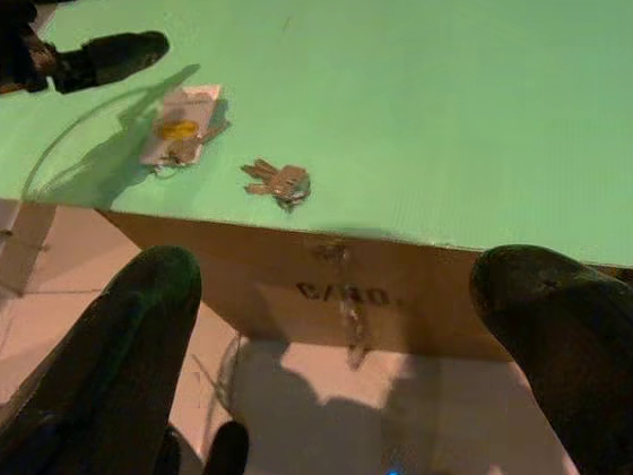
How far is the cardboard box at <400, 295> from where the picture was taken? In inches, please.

18.2

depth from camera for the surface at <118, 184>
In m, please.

0.338

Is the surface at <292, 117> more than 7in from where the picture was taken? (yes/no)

yes

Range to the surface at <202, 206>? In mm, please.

305

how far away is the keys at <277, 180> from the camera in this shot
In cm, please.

28.9

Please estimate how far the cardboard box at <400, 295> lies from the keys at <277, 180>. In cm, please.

22.6

